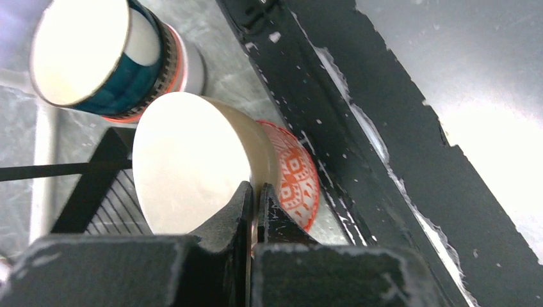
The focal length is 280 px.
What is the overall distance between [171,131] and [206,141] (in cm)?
2.5

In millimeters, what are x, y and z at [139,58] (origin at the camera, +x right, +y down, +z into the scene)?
(-105, -77, 219)

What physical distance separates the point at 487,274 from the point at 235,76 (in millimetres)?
291

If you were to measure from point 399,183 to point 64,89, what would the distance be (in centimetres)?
28.5

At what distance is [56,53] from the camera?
233 millimetres

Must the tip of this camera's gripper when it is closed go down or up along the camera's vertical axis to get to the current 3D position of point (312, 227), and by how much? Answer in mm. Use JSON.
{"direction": "down", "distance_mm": 54}

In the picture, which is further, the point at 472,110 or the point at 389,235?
the point at 389,235

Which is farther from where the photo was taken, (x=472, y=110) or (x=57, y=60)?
(x=57, y=60)

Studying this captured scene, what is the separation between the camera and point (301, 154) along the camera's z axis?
0.724 ft

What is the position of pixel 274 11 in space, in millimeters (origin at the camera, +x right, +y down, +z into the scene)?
(4, -148, 284)

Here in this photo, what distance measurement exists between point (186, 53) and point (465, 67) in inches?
9.73

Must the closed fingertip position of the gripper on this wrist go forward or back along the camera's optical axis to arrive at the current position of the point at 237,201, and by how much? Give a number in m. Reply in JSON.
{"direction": "back", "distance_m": 0.037}

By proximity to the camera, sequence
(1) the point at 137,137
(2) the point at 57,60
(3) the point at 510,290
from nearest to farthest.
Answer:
(1) the point at 137,137, (3) the point at 510,290, (2) the point at 57,60

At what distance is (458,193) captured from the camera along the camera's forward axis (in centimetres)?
21.5

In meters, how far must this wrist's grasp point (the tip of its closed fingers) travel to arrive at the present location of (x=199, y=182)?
0.05

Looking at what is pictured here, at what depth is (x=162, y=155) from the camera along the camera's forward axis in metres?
0.18

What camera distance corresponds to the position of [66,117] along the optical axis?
467mm

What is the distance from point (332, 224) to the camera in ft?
0.87

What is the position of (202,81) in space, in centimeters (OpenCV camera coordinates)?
(-7.7, -8.3, 31.1)

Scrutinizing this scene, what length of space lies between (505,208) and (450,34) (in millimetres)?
139

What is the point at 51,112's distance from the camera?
0.46m

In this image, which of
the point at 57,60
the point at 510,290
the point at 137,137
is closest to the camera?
the point at 137,137

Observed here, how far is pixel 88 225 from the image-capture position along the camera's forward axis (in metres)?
0.41

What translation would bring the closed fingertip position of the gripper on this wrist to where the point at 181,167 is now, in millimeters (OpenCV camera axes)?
(-53, -9, 33)

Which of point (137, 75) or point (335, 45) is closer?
point (137, 75)

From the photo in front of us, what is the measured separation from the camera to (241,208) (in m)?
0.10

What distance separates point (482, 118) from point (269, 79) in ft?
0.62
